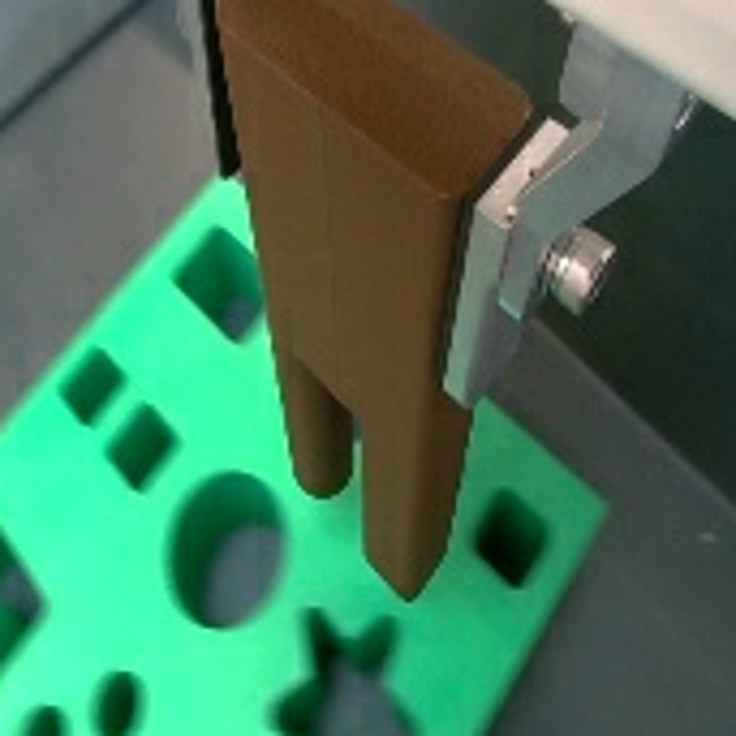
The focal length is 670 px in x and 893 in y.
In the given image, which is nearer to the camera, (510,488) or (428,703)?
(428,703)

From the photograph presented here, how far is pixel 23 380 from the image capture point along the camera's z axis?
1.249 feet

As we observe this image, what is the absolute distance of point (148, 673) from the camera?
0.263 m

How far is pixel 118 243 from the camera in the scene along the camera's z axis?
414 mm

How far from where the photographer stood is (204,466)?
0.296 metres

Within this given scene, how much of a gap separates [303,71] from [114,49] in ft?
1.413

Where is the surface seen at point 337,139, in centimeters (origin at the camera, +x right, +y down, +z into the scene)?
(-0.5, -2.9, 11.6)

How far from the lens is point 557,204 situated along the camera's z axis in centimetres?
10.1

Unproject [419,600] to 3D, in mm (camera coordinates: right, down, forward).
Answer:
(20, 70, 272)

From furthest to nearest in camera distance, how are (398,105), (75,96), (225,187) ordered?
(75,96)
(225,187)
(398,105)

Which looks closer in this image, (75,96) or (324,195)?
(324,195)

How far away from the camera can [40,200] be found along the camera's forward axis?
0.433 m

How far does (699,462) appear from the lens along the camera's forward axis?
1.076 feet

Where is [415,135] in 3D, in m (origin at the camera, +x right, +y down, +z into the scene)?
(0.007, -0.028, 0.109)

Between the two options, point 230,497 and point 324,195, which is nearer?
point 324,195

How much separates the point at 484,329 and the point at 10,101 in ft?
1.525

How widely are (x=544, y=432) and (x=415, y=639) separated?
12.0 centimetres

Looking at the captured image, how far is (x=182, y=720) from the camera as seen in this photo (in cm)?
25.5

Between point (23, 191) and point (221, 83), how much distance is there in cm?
36.2

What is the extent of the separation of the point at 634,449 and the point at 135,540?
238 millimetres

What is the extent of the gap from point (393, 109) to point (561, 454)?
253 millimetres

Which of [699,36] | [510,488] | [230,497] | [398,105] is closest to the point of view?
[699,36]

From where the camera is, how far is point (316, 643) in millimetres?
284
